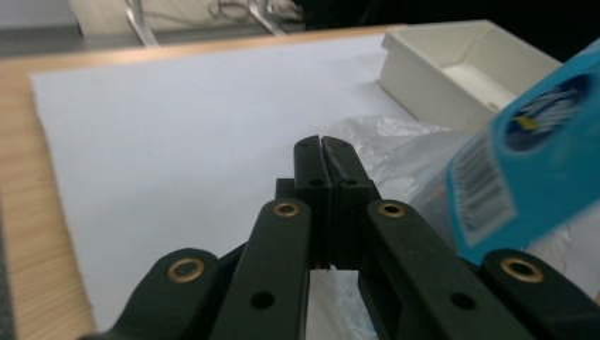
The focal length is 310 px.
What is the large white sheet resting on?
A wooden table

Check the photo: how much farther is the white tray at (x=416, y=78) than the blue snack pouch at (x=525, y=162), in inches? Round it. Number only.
12

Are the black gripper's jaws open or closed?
Closed

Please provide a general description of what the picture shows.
A black gripper is positioned above a white sheet on a wooden table, with a blue printed package, crinkled translucent plastic and an off-white open container to the right.

